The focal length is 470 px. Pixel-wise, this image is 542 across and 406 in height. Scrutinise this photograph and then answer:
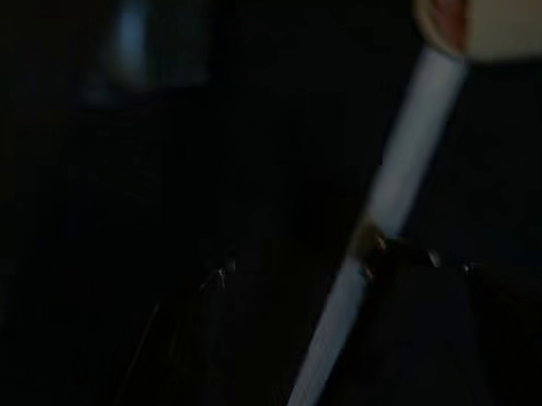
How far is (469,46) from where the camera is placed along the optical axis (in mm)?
567

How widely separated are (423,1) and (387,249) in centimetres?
31.5

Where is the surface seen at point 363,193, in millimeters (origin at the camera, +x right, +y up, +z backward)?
(127, 13, -630)

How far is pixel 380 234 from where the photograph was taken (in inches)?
25.22

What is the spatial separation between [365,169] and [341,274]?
15.9cm

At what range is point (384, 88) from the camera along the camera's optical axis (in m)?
0.591

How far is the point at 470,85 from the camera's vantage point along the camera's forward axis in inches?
22.95

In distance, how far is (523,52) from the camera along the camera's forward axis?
56.4cm

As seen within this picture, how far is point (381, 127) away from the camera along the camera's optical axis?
605 millimetres

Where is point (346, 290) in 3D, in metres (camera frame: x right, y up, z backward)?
(0.111, -0.130, -0.677)

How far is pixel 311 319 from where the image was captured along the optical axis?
702 mm

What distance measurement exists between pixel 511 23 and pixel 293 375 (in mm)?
599

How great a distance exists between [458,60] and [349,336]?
41.9cm

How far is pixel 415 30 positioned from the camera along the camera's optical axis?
56.7 cm

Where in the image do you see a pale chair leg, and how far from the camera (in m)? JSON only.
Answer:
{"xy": [384, 212], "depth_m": 0.636}
